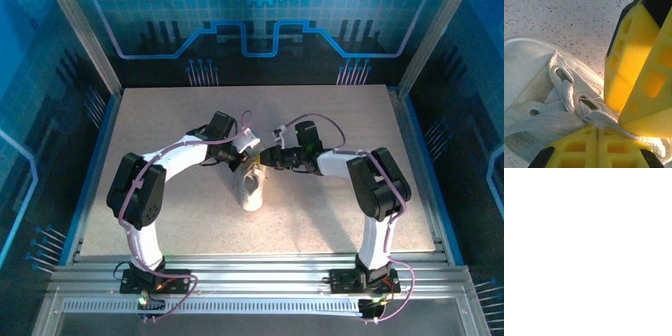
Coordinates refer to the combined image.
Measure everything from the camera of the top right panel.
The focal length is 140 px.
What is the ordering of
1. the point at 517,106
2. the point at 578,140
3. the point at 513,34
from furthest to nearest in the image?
the point at 513,34, the point at 517,106, the point at 578,140

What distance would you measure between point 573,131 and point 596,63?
111 mm

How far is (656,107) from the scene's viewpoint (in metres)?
0.049

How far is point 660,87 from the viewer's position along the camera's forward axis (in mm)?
53

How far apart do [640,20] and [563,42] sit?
0.122m

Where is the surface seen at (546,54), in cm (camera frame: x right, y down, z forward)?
(-3.6, -2.5, 12.0)

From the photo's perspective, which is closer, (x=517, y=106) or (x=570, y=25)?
(x=517, y=106)

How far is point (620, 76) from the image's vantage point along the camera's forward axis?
0.268 feet

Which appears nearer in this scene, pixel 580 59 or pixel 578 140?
pixel 578 140

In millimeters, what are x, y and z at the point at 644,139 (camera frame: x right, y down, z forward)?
(29, 29, 69)

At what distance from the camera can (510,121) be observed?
0.111 m

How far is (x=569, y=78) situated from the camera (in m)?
0.115

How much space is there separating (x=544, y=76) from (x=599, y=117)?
59 mm

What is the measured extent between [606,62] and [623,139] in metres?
0.053

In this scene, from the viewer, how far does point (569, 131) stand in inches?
3.40

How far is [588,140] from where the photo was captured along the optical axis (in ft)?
0.230

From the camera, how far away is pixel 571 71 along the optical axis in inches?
4.70

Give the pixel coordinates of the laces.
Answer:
[543,122]
